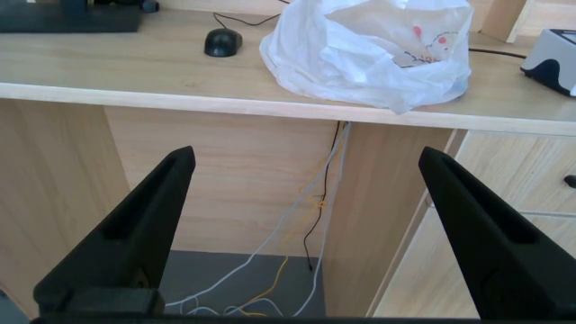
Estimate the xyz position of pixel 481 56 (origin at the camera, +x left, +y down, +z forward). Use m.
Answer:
(-0.363, -0.212, 0.533)

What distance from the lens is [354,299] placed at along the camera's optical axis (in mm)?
746

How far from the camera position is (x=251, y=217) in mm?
1107

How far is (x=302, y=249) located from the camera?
1.202 meters

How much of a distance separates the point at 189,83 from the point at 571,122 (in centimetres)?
45.0

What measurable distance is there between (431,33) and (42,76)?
54.9 cm

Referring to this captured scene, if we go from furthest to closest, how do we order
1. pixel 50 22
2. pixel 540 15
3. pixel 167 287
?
1. pixel 167 287
2. pixel 540 15
3. pixel 50 22

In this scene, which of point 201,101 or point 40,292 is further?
point 201,101

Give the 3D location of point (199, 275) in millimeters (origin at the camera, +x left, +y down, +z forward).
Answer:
(328, 405, 1151)

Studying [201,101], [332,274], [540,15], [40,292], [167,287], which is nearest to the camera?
[40,292]

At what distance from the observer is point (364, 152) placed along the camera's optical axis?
0.711m

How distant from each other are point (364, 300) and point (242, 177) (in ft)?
1.728

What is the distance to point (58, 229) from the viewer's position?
74.6 centimetres

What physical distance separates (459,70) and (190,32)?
46.1 cm

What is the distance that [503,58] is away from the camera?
0.527m

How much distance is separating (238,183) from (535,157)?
0.793m

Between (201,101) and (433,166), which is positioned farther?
(201,101)

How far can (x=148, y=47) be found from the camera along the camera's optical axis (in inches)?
18.58

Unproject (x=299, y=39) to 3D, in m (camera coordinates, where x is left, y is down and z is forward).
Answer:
(-0.017, -0.152, 0.338)

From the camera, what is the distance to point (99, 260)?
7.2 cm

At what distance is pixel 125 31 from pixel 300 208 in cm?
73.6

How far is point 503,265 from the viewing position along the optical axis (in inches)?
3.14

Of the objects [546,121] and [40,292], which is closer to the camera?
[40,292]
